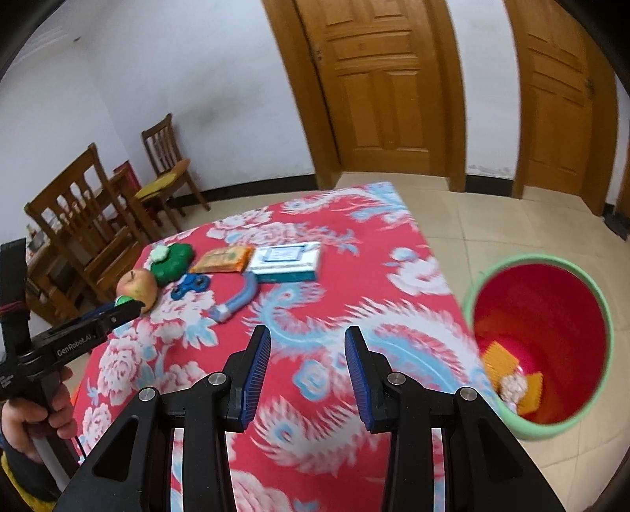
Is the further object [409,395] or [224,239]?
[224,239]

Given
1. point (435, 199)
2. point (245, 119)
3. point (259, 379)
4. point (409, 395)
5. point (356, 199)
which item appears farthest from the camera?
point (245, 119)

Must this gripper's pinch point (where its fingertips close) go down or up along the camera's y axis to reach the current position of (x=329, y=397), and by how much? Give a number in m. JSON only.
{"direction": "down", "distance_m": 0.069}

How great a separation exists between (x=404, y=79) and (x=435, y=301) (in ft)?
5.00

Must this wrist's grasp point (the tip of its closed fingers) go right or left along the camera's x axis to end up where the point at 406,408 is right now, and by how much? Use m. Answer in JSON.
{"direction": "right", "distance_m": 0.028}

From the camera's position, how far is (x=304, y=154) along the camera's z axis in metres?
1.48

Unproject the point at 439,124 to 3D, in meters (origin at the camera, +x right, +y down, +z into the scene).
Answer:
(0.821, -0.915, 1.172)

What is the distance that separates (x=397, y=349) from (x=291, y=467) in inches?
5.32

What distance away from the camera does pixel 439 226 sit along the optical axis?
110.3 cm

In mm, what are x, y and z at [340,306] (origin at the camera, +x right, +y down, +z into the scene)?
(32, 37, 247)

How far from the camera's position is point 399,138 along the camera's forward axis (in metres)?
1.38

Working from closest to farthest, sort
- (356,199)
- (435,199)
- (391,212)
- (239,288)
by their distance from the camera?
(239,288), (391,212), (356,199), (435,199)

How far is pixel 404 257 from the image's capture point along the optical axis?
0.888ft

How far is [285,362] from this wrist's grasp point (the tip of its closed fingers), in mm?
103

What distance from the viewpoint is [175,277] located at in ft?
1.16

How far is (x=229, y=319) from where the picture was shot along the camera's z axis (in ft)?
0.89

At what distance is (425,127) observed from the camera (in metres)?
1.24

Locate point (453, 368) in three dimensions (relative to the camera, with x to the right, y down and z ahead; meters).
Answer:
(0.120, 0.082, 0.165)

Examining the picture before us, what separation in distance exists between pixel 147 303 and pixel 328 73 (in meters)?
1.66

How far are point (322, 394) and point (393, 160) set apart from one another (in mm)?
1687

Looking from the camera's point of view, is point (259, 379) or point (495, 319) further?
point (495, 319)

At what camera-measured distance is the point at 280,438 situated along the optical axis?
0.538 ft

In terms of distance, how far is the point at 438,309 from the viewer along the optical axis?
0.689ft

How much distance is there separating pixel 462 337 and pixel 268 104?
1587mm

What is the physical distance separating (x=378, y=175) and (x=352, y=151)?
10.10 inches

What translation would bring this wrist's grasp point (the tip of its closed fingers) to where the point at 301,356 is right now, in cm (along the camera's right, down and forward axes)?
(-0.8, 4.4, 8.9)

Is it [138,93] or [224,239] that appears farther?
[138,93]
